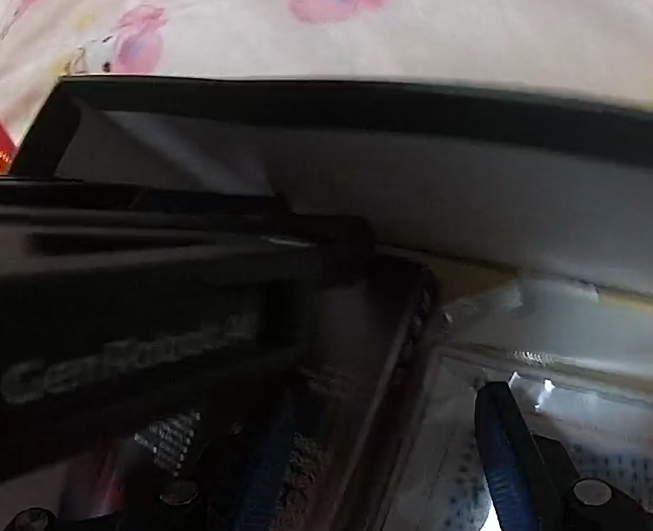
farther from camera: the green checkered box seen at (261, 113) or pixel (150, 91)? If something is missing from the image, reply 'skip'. skip
Tell me which of the black open box seen at (556, 109) and pixel (274, 442) sits nearer to the lens. If something is missing from the image, reply 'skip'. the black open box seen at (556, 109)
